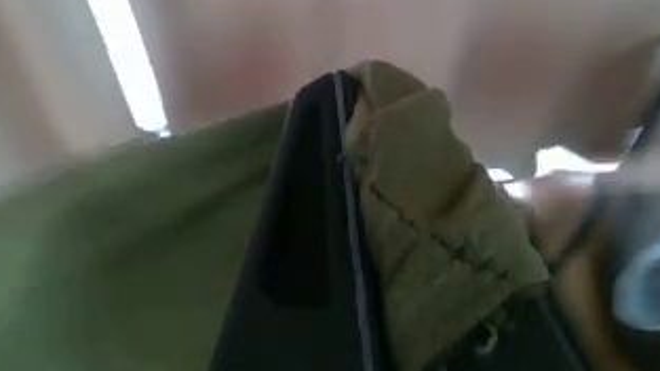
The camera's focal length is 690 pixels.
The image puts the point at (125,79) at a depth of 78.3 cm.
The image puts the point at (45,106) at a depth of 86.3 cm.
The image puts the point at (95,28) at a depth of 70.1 cm.
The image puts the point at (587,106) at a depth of 115.3 cm.
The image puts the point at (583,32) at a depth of 97.4 cm.
